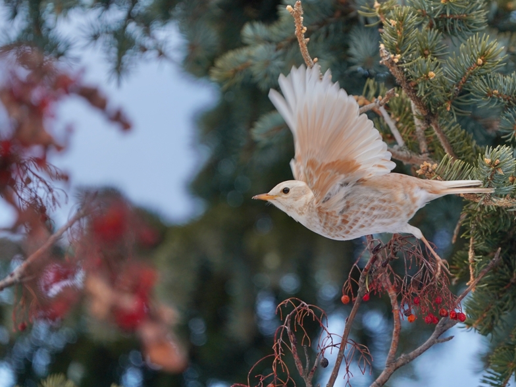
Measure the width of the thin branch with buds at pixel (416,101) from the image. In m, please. Roughly 0.009 metres
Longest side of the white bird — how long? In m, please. Roughly 0.237 metres
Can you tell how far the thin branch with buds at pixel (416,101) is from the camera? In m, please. Roughly 0.878 metres
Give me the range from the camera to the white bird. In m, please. Roughly 0.868 metres
